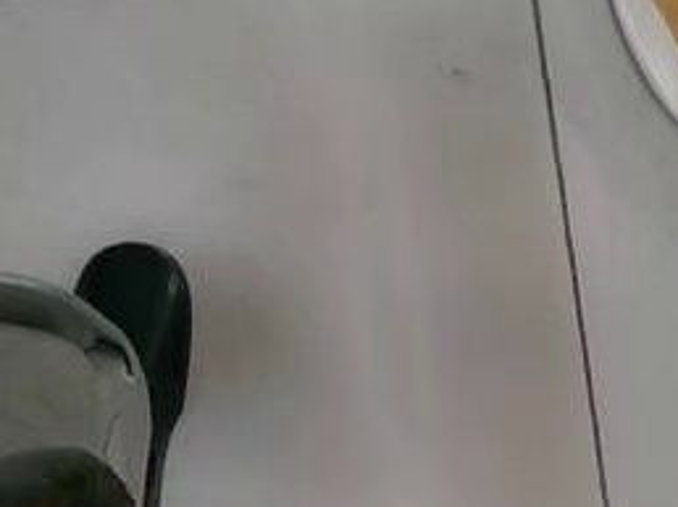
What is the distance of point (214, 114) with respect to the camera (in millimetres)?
598

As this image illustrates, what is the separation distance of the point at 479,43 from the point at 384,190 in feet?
0.318

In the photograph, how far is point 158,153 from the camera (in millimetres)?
596

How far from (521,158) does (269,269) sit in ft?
0.514

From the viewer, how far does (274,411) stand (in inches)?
24.59

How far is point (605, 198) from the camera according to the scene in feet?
2.025

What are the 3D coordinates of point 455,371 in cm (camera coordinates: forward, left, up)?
(61.7, -6.7, -6.9)

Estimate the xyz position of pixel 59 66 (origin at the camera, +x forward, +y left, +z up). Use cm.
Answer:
(59.0, 15.3, 10.1)

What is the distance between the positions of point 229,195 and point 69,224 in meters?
0.090

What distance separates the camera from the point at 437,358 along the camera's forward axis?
0.616m

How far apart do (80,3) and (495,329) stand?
29.3cm

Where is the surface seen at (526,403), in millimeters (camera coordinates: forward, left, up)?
(625, -111, -89)

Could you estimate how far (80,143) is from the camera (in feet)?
1.945

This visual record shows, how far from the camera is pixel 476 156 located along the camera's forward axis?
611mm

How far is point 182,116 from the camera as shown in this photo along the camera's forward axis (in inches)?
23.48

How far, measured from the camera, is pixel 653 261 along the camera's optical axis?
2.031 feet

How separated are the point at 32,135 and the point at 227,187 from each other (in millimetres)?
110

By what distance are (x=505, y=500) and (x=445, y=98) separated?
0.241 metres
